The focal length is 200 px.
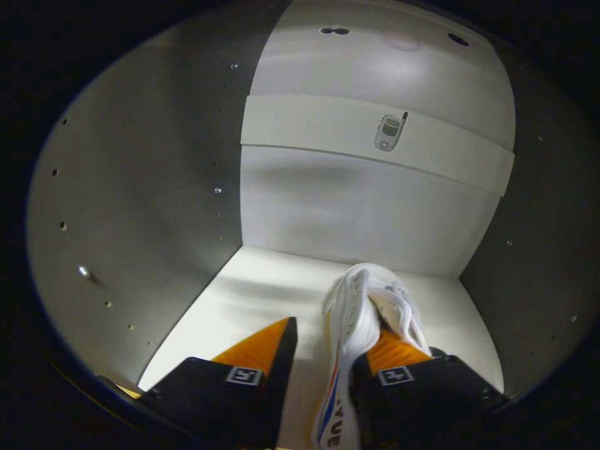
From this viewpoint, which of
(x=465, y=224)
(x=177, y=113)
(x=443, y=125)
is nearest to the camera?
(x=177, y=113)

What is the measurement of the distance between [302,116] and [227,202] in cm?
13.7

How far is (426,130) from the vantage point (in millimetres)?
169

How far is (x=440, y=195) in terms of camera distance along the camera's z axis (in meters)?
0.20

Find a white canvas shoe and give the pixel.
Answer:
(359, 306)

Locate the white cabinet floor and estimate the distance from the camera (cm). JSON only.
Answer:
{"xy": [252, 294], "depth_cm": 20.4}

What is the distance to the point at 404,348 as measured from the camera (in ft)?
0.26

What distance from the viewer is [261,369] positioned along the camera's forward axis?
73mm

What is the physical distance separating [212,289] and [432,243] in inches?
10.96

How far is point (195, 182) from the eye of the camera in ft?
0.54

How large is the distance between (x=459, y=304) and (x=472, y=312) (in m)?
0.03

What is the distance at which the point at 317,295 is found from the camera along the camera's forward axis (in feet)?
0.69

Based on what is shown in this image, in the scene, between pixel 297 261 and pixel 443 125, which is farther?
pixel 297 261

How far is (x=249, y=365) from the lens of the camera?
75mm

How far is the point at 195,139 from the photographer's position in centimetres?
14.5

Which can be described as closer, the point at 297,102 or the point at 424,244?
the point at 297,102

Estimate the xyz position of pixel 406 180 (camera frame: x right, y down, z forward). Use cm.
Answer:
(11.7, -5.8, 20.2)

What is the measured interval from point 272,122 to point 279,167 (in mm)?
61

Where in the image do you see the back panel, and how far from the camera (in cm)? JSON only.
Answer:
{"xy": [346, 212], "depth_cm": 23.4}

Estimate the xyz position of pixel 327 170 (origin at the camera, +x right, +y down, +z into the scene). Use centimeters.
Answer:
(2.9, -6.8, 21.6)

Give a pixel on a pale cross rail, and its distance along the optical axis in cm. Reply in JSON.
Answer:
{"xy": [308, 127], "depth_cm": 19.8}
